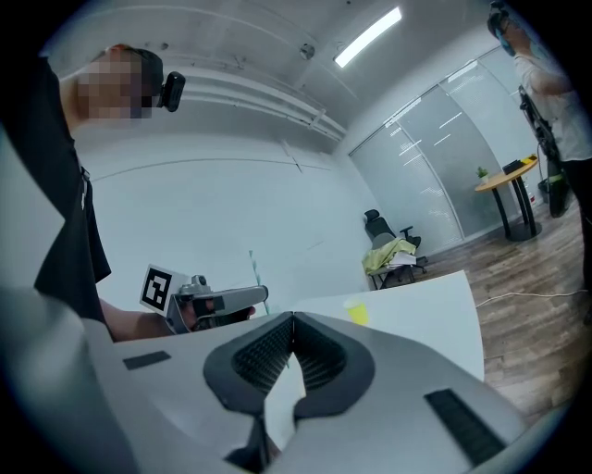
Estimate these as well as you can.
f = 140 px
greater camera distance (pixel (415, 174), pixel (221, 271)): pixel (415, 174)
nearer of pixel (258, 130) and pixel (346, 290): pixel (346, 290)
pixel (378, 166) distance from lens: 6.6 feet
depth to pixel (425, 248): 5.8 feet
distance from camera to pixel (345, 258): 5.0 feet
